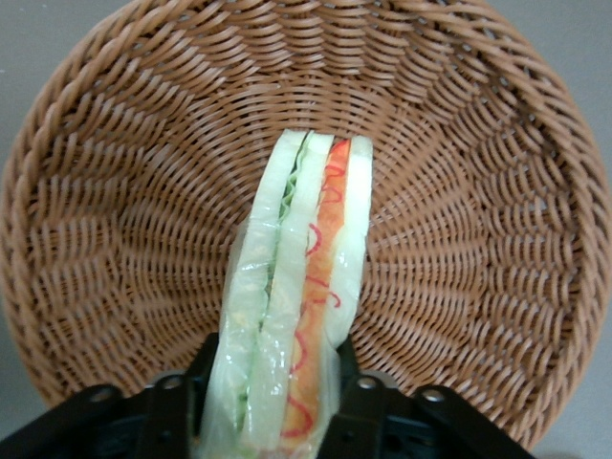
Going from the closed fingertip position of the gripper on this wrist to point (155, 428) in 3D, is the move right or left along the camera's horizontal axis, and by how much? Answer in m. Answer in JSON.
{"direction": "left", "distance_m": 0.025}

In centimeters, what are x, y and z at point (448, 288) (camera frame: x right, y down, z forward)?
(8.2, 3.2, 21.8)

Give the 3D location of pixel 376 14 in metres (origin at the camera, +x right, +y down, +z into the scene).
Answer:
(0.030, -0.098, 0.164)

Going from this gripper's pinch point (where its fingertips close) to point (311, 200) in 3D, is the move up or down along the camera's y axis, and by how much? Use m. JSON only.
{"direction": "up", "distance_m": 0.067}

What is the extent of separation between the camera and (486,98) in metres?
0.17

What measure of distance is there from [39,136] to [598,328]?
0.894 ft

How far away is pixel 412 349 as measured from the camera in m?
0.23

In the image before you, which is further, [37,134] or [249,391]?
[37,134]

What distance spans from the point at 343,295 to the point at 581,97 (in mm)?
195

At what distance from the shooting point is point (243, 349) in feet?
0.41

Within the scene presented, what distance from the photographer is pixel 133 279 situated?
21.9 centimetres

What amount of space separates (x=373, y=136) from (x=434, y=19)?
6.3cm

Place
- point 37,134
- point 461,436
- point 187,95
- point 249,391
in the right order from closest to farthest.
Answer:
point 461,436 → point 249,391 → point 37,134 → point 187,95

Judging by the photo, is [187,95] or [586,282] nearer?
[586,282]

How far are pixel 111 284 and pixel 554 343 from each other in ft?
0.80

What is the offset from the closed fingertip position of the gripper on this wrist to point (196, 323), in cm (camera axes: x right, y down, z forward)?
(-5.6, 0.2, 6.2)

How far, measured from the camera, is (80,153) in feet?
0.59

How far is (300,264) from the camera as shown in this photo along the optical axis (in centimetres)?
14.1

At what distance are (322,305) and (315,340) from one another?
0.51 inches

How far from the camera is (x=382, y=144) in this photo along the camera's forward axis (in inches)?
8.03

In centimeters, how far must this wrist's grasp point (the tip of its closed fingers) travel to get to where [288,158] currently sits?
8.8

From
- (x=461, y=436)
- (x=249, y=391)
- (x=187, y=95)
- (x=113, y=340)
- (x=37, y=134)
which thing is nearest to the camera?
(x=461, y=436)

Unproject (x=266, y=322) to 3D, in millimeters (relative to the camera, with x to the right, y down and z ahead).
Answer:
(-15, 30, 128)

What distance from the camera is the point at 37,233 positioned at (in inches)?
7.07

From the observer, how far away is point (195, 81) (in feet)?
0.62

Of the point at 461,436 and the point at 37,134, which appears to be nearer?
the point at 461,436

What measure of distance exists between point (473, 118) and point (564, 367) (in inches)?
5.14
